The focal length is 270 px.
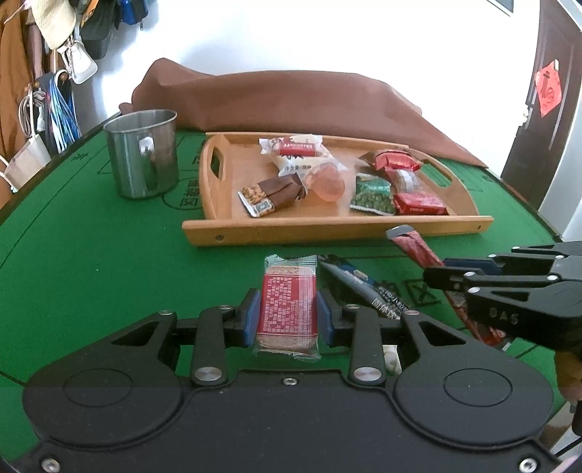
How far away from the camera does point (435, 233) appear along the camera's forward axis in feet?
0.934

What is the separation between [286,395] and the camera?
2.08 inches

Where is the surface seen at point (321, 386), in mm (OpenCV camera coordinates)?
(8, 38, 57)

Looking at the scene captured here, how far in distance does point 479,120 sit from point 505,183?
30.60 inches

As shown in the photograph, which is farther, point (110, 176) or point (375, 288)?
point (110, 176)

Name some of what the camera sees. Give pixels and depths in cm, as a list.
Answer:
- brown bar (273, 191): 28.2 cm
- brown cloth (291, 98): 52.2 cm
- pink jelly cup (327, 180): 29.2 cm
- green felt table (91, 255): 20.8 cm
- steel mug (144, 153): 23.6 cm
- red cracker packet (287, 309): 14.4 cm

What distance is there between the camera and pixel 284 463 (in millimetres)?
34

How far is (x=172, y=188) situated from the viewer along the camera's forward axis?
314 mm

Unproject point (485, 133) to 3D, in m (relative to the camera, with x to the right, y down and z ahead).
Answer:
(0.996, -0.491, 1.051)

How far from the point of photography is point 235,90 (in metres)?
0.478

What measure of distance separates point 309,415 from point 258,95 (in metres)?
0.552

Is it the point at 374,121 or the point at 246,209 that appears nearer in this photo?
the point at 246,209

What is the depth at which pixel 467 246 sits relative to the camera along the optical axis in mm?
287

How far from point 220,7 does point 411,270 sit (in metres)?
0.994

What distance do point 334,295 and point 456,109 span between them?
3.976 ft

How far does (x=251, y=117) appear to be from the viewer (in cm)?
49.1

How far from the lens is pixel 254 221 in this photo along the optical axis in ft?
0.753

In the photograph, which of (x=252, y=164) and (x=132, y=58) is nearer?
(x=252, y=164)
